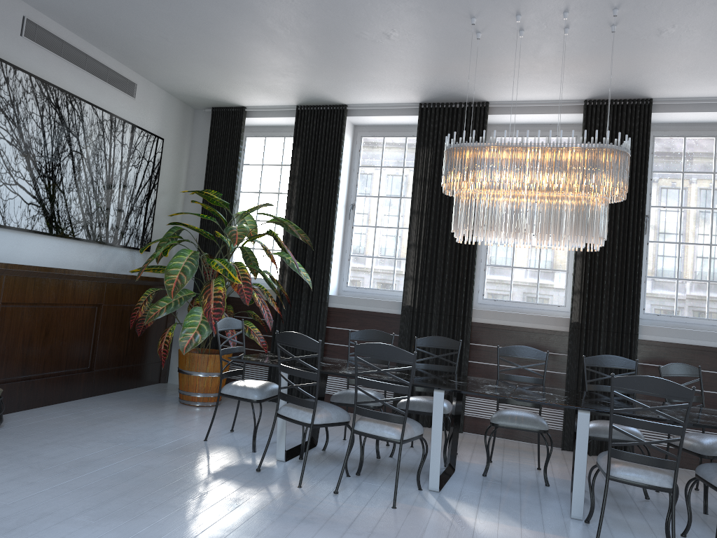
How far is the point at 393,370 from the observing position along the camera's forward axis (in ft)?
12.4

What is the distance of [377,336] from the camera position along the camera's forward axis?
210 inches

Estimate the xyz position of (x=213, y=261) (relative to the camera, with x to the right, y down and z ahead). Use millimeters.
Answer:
(-1361, 165, 5841)

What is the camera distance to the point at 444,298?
6218 mm

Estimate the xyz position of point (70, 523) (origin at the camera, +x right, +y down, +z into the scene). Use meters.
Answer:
(-1.40, 1.35, 3.00)

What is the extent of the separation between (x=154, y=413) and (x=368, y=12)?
12.8 feet

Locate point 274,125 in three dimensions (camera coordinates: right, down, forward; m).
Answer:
(-1.03, -1.45, 7.60)

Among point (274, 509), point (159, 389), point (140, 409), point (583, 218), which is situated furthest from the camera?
point (159, 389)

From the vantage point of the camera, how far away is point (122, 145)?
6.25 m

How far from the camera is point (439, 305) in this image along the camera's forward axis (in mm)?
6241

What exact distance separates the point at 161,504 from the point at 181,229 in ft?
12.1

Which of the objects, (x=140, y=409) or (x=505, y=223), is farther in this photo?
(x=140, y=409)

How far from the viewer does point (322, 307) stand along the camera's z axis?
666cm

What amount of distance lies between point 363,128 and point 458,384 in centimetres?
383

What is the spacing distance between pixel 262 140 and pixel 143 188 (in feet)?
5.42

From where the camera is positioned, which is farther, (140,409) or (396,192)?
(396,192)

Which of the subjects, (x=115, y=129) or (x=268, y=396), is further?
(x=115, y=129)

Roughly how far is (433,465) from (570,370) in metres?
2.28

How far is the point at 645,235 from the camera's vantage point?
6.03 meters

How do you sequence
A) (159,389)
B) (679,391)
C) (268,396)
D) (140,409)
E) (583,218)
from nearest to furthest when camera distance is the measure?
(679,391) < (583,218) < (268,396) < (140,409) < (159,389)

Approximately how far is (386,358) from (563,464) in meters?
2.34

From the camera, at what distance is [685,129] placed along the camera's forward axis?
19.8 ft

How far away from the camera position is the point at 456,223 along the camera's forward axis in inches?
174
